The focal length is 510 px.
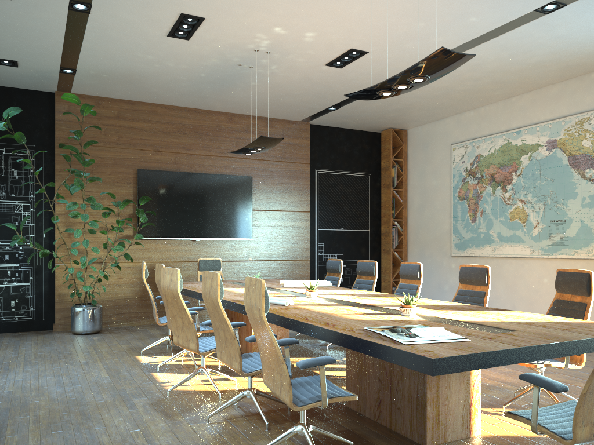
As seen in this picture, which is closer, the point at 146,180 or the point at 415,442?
the point at 415,442

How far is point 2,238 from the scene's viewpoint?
771cm

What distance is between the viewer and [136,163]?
8.49 m

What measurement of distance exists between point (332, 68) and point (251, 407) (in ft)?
15.4

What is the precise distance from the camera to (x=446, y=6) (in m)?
5.15

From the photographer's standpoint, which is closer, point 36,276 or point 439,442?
point 439,442

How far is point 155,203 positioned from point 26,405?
4.78 m

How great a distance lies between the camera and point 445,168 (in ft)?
31.6

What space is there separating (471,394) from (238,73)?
17.6ft

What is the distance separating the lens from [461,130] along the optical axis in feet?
30.4

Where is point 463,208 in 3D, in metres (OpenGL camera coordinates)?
(2.98, 0.68, -9.19)

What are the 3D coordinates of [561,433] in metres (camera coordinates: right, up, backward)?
(1.27, -0.90, -2.47)

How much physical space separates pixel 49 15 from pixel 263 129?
15.2 feet

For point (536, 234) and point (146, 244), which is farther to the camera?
point (146, 244)

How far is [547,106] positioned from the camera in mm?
7707

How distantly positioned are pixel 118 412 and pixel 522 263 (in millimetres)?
6497

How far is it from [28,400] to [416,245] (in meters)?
7.72

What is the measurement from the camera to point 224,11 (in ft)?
17.3

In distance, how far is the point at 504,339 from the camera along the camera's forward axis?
2829 millimetres

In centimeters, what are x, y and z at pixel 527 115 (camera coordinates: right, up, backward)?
(359, 204, -803)

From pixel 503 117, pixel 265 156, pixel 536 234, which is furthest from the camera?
pixel 265 156

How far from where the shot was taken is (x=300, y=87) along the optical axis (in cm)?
779

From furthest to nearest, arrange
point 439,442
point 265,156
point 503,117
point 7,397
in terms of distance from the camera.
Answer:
point 265,156 → point 503,117 → point 7,397 → point 439,442
